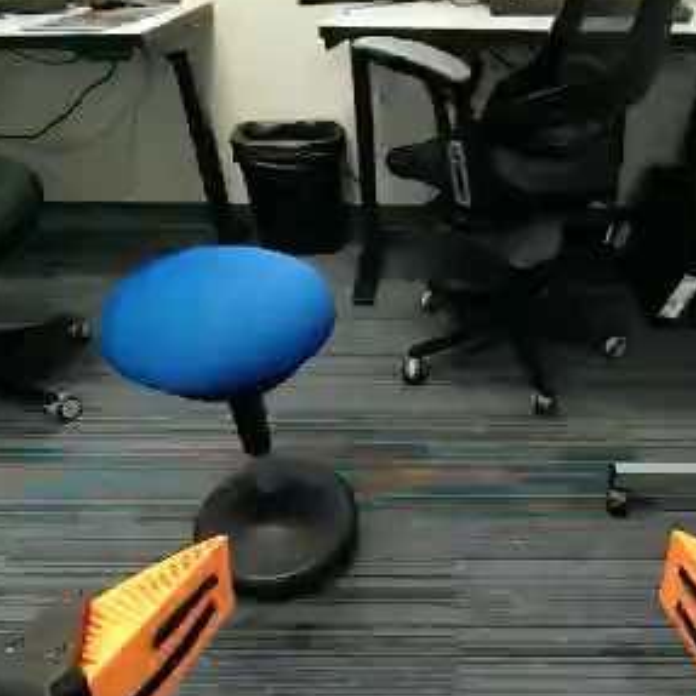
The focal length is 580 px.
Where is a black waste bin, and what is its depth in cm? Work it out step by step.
Location: (294, 185)
Endpoints: (245, 189), (344, 185)
Span in pixels = sqrt((344 - 245)^2 + (189 - 185)^2) = 99 px
True span: about 34.5 cm
Depth = focal length * true span / span in pixels = 580 * 34.5 / 99 = 202.1 cm
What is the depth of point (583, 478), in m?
1.35
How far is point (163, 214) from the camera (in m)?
2.33
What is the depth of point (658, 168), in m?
2.06
